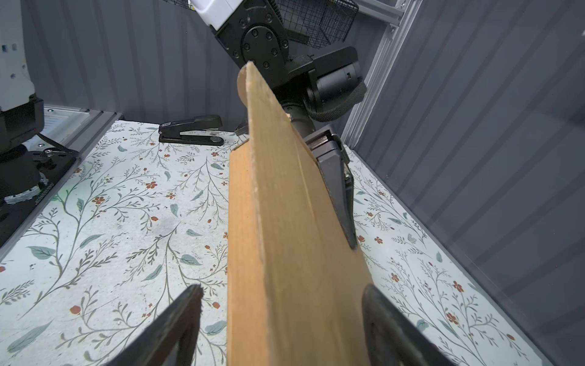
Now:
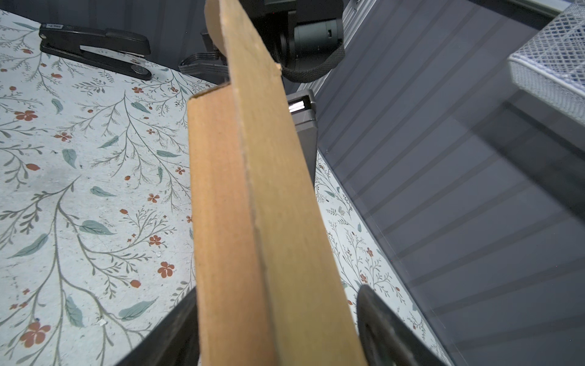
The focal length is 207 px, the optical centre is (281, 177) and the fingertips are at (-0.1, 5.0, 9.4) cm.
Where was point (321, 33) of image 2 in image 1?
[341, 77]
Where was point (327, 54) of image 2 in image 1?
[349, 92]
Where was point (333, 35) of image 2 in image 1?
[352, 76]
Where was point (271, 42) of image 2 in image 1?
[300, 95]
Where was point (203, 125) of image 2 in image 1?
[237, 167]
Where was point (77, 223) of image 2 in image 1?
[178, 257]
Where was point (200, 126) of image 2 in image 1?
[235, 168]
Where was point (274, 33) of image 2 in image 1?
[302, 88]
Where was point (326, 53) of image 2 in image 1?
[348, 91]
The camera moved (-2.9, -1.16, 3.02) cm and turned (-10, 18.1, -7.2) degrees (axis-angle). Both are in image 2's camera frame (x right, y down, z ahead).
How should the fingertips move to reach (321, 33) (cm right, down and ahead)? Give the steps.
In image 1: (341, 77)
Lens distortion: small
With the camera's turn undone = (341, 77) rotated by (10, -18.1, 7.2) degrees = (291, 40)
Disparity in x = 291 − 321 = -30 px
Pixels from centre = 291 − 281 = 10 px
Depth = (focal length × move right − pixels from centre × move ahead) / disparity = (207 × (-2.9) − 10 × 3.02) / (-30) = (-600.3 − 30.2) / (-30) = -630.5 / (-30) = 21.0 cm
Right of the camera ≈ 4.1 cm
Down from the camera ≈ -13.7 cm
Offset = (right, down, depth) − fingertips = (4.1, -13.7, 21.0) − (-0.1, 5.0, 9.4) = (4.2, -18.7, 11.6) cm
Between the fingers? no
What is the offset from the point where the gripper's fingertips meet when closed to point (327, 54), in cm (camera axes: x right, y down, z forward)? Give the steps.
In image 1: (349, 92)
Lens distortion: small
With the camera's turn undone = (349, 92) rotated by (10, -18.1, 7.2) degrees = (297, 59)
Disparity in x = 297 − 327 = -30 px
Pixels from centre = 297 − 281 = 16 px
Depth = (focal length × move right − pixels from centre × move ahead) / disparity = (207 × (-2.9) − 16 × 3.02) / (-30) = (-600.3 − 48.32) / (-30) = -648.62 / (-30) = 21.6 cm
Right of the camera ≈ 4.9 cm
Down from the camera ≈ -12.1 cm
Offset = (right, down, depth) − fingertips = (4.9, -12.1, 21.6) − (-0.1, 5.0, 9.4) = (5.0, -17.1, 12.2) cm
Between the fingers? no
